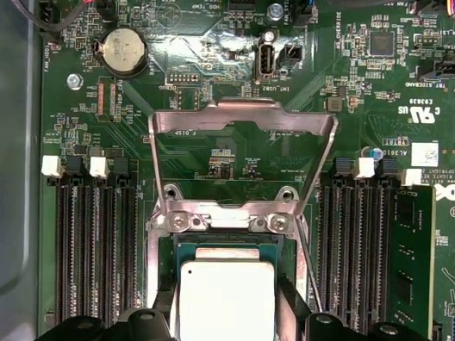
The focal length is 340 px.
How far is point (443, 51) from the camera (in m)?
0.163
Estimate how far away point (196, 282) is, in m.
0.151
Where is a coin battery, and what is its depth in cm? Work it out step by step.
Position in the image: (124, 49)
Opposite edges: (105, 32), (142, 70)
Apparent span = √((142 - 105)² + (70 - 32)²) = 53 px
True span ≈ 2.4 cm
Distance = focal length · true span / apparent span = 340 · 2.4 / 53 = 15.4 cm
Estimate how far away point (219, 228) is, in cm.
16.0
